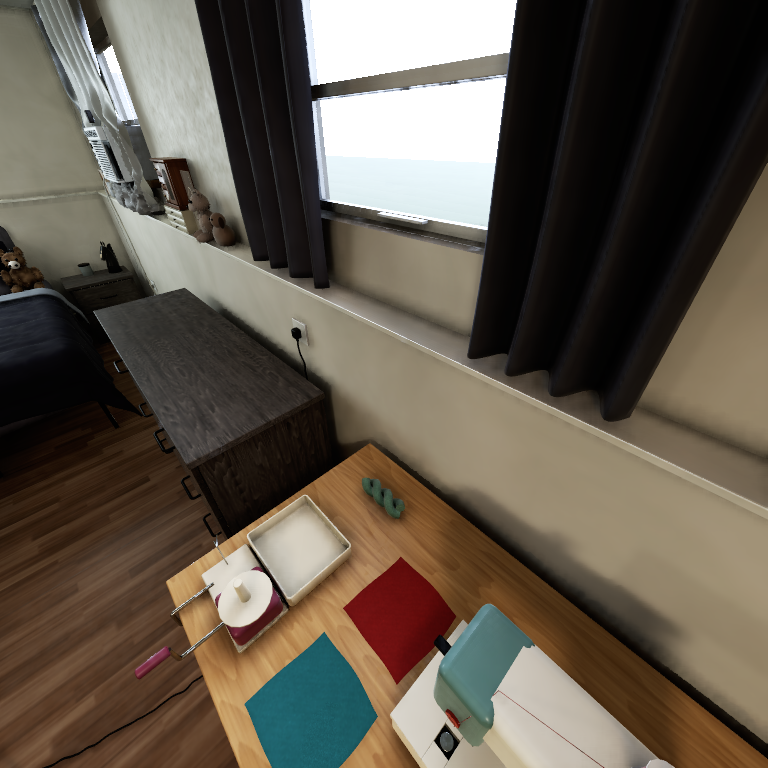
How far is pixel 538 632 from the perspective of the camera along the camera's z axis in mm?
688

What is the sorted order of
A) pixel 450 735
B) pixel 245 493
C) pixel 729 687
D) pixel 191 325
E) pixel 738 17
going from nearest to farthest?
pixel 738 17
pixel 450 735
pixel 729 687
pixel 245 493
pixel 191 325

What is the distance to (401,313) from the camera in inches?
35.61

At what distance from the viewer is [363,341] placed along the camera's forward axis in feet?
3.18

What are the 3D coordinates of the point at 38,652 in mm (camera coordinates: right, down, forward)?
(-1308, 1017, 1303)

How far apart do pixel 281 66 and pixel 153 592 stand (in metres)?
1.91

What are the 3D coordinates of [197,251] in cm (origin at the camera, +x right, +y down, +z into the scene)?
(-94.2, -66.9, 173.8)

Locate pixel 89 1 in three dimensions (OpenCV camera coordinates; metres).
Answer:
(-1.399, -1.818, 1.635)

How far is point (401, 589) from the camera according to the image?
757mm

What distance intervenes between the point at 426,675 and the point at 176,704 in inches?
45.43

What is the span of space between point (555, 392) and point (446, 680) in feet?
1.43

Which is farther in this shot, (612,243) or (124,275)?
(124,275)

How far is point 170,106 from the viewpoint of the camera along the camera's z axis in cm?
146.5

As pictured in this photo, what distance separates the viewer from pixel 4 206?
2761 millimetres

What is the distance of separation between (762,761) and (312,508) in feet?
2.99

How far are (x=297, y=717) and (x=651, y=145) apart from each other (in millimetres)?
968

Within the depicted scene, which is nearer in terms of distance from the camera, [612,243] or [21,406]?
[612,243]

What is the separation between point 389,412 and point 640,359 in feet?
2.17

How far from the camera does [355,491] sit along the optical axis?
966mm

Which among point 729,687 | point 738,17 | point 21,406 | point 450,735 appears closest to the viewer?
point 738,17

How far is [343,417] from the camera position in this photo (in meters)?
1.28

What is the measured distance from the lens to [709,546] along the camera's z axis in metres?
0.52

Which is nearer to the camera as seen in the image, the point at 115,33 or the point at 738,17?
the point at 738,17
